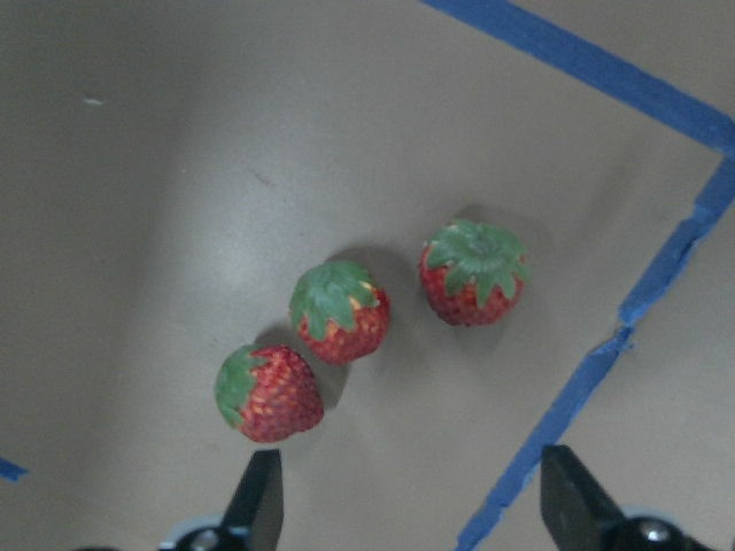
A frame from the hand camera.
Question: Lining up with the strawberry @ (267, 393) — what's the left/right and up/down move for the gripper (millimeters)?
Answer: 44 millimetres to the left, 21 millimetres up.

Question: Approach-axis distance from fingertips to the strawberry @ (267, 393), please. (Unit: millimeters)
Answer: ~9 millimetres.

